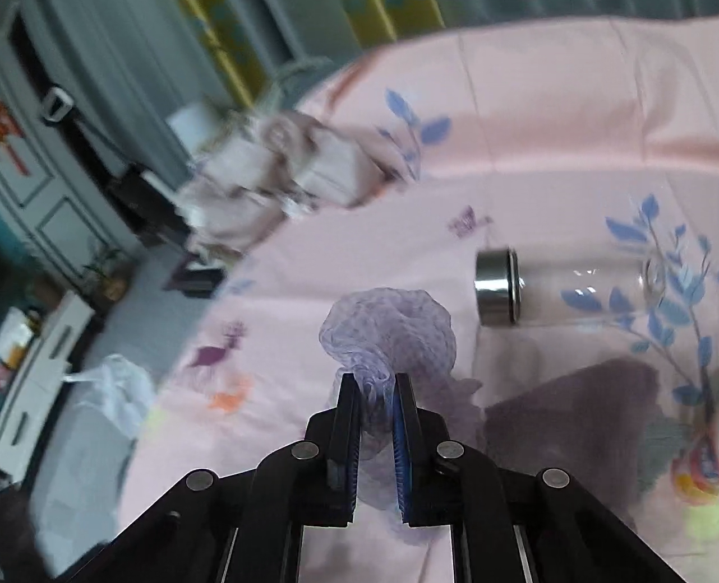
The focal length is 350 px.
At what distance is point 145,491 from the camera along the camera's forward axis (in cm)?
30.4

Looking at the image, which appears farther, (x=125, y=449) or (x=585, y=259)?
(x=125, y=449)

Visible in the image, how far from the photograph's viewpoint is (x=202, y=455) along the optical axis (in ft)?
1.03

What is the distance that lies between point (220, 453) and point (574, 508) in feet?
1.13

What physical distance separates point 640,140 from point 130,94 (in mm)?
1637

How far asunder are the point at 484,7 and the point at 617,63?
495 mm

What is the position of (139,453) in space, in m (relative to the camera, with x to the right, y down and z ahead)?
(-0.288, 0.208, 0.349)

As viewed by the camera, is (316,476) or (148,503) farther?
(148,503)

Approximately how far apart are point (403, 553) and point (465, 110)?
0.52m

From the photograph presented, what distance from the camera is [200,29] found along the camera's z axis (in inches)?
31.29

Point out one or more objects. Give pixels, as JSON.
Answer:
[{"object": "purple mesh pouf", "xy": [391, 326]}, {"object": "clear glass bottle", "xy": [574, 287]}]

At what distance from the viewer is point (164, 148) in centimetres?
123.1

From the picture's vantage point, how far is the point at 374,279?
39.0 cm

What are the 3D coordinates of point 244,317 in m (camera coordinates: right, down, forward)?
(-0.150, 0.033, 0.436)

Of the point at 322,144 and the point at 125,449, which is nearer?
the point at 322,144

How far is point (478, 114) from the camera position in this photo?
427mm

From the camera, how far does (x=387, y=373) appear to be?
0.392 ft

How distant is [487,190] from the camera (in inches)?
16.62
